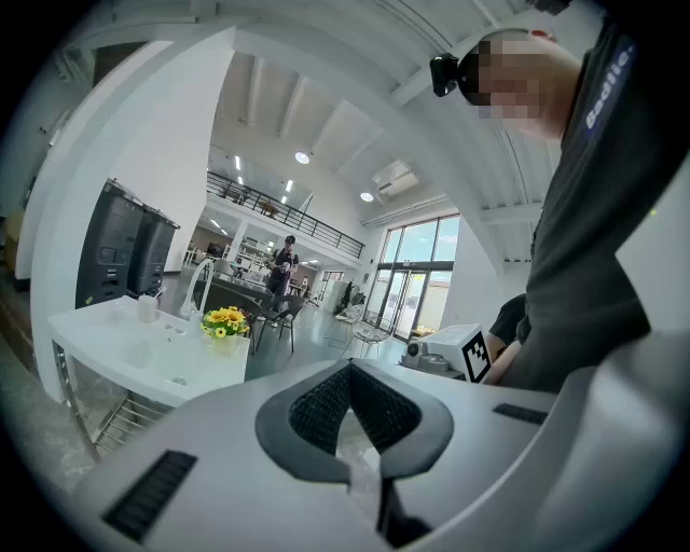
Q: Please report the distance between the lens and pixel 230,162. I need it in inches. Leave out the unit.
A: 172.7
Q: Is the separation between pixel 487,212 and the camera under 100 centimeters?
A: no
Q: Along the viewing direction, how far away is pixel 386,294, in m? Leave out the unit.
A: 5.882
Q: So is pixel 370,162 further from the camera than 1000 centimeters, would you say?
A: no
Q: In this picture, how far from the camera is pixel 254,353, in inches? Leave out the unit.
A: 60.6
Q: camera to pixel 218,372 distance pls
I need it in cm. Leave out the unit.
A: 43.0
